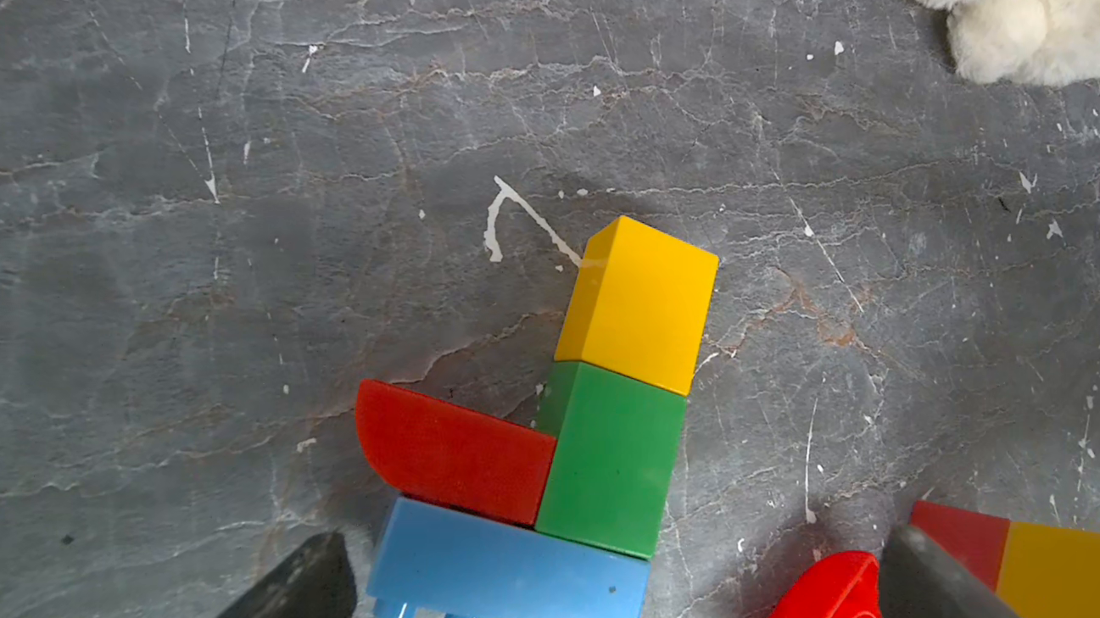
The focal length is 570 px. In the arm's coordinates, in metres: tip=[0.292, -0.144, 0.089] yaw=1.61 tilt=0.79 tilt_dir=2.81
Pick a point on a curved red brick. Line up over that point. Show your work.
Curved red brick: pixel (453, 454)
Going straight down, the gripper lands at: (550, 522)
Offset right in the picture: about -0.023 m
Offset up in the picture: about 0.015 m
Picture right, in the arm's axes = (cos(yaw), sin(yaw)) = (cos(1.61), sin(1.61)) = (-0.039, 0.999)
Picture up, in the arm's axes = (-sin(yaw), cos(yaw)) = (-0.999, -0.039)
Move = offset right * picture right + offset up * picture up = -0.023 * (-0.039, 0.999) + 0.015 * (-0.999, -0.039) = (-0.014, -0.024) m
Goal = tip + move = (0.292, -0.144) + (-0.014, -0.024) = (0.278, -0.168) m
Distance to move = sqrt((-0.014)^2 + (-0.024)^2) = 0.028 m
Lined up to begin with (within 0.02 m)? 0.028 >= 0.02, so no
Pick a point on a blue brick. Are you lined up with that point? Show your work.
Blue brick: pixel (506, 578)
Going straight down, the gripper lands at: (550, 522)
Offset right in the picture: about -0.010 m
Offset up in the picture: about -0.011 m
Picture right, in the arm's axes = (cos(yaw), sin(yaw)) = (cos(1.61), sin(1.61)) = (-0.039, 0.999)
Picture up, in the arm's axes = (-sin(yaw), cos(yaw)) = (-0.999, -0.039)
Move = offset right * picture right + offset up * picture up = -0.010 * (-0.039, 0.999) + (-0.011) * (-0.999, -0.039) = (0.011, -0.010) m
Goal = tip + move = (0.292, -0.144) + (0.011, -0.010) = (0.303, -0.154) m
Distance to move = sqrt(0.011^2 + (-0.010)^2) = 0.015 m
Lined up (within 0.02 m)? 0.015 < 0.02, so yes
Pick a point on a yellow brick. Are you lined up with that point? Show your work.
Yellow brick: pixel (639, 305)
Going straight down, the gripper lands at: (550, 522)
Offset right in the picture: about 0.022 m
Offset up in the picture: about 0.050 m
Picture right, in the arm's axes = (cos(yaw), sin(yaw)) = (cos(1.61), sin(1.61)) = (-0.039, 0.999)
Picture up, in the arm's axes = (-sin(yaw), cos(yaw)) = (-0.999, -0.039)
Move = offset right * picture right + offset up * picture up = 0.022 * (-0.039, 0.999) + 0.050 * (-0.999, -0.039) = (-0.051, 0.020) m
Goal = tip + move = (0.292, -0.144) + (-0.051, 0.020) = (0.241, -0.124) m
Distance to move = sqrt((-0.051)^2 + 0.020^2) = 0.055 m
Lined up (within 0.02 m)? 0.055 >= 0.02, so no
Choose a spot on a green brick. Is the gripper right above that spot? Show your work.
Green brick: pixel (606, 492)
Going straight down, the gripper lands at: (550, 522)
Offset right in the picture: about 0.013 m
Offset up in the picture: about 0.005 m
Picture right, in the arm's axes = (cos(yaw), sin(yaw)) = (cos(1.61), sin(1.61)) = (-0.039, 0.999)
Picture up, in the arm's axes = (-sin(yaw), cos(yaw)) = (-0.999, -0.039)
Move = offset right * picture right + offset up * picture up = 0.013 * (-0.039, 0.999) + 0.005 * (-0.999, -0.039) = (-0.006, 0.013) m
Goal = tip + move = (0.292, -0.144) + (-0.006, 0.013) = (0.286, -0.131) m
Distance to move = sqrt((-0.006)^2 + 0.013^2) = 0.014 m
Lined up (within 0.02 m)? 0.014 < 0.02, so yes
